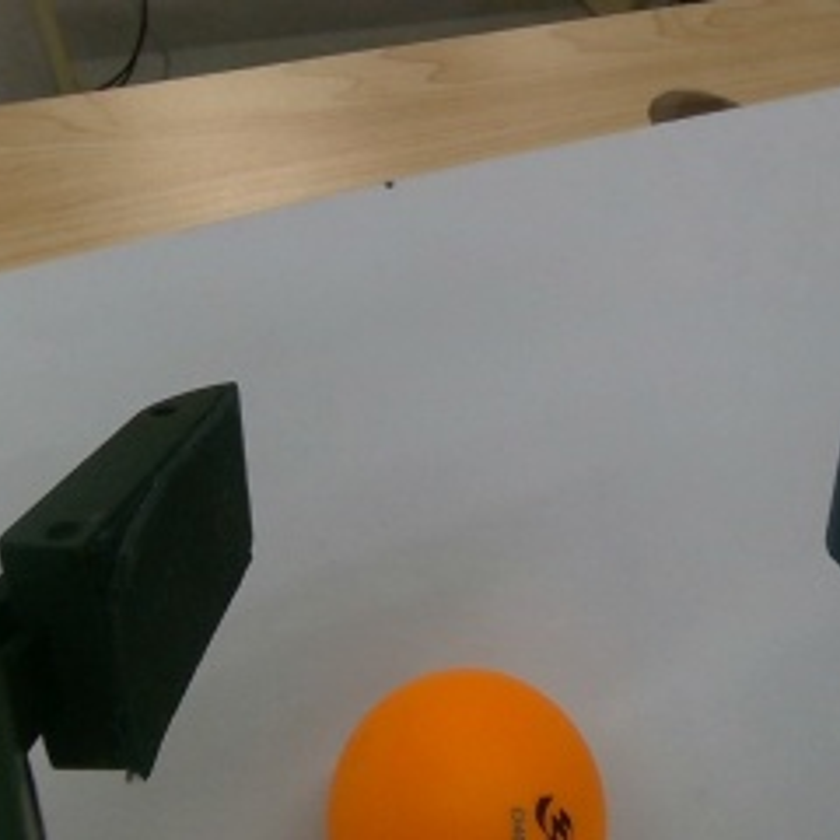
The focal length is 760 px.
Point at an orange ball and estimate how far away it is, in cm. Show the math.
Location: (463, 764)
Opposite edges: (344, 754), (589, 754)
Size in the image = 589 - 344 = 245 px
True size ≈ 3.4 cm
Depth = focal length * true size / size in the image = 760 * 3.4 / 245 = 10.5 cm
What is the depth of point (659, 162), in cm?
24.7
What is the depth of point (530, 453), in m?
0.17
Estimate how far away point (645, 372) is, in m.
0.19
